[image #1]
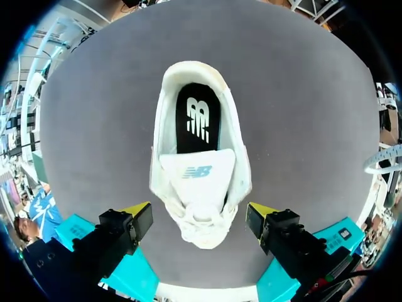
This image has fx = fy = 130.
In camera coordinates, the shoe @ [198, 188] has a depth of 13.7 cm.
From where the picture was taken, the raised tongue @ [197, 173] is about 13.2 cm away.
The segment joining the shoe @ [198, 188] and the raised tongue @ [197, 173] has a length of 1.8 cm.
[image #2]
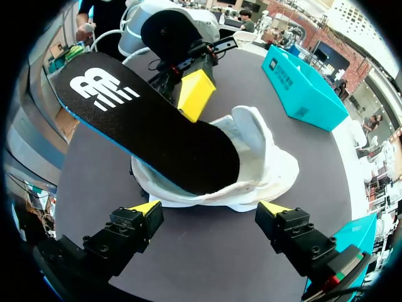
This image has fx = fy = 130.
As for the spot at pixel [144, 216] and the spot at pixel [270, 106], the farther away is the spot at pixel [270, 106].
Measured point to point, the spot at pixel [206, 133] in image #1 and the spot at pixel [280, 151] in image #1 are 14.1 cm apart.
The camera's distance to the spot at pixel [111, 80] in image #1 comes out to 20.6 cm.
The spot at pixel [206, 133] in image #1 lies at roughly 17.0 cm from the camera.
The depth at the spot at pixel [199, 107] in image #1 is 16.2 cm.
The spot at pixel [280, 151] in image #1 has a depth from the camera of 20.5 cm.
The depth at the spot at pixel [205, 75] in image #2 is 10.0 cm.
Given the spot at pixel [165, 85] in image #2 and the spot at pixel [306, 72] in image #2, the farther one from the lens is the spot at pixel [306, 72] in image #2.
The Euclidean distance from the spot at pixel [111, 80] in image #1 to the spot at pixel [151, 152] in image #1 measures 19.0 cm.
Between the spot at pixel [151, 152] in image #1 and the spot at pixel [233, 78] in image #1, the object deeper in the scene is the spot at pixel [151, 152] in image #1.
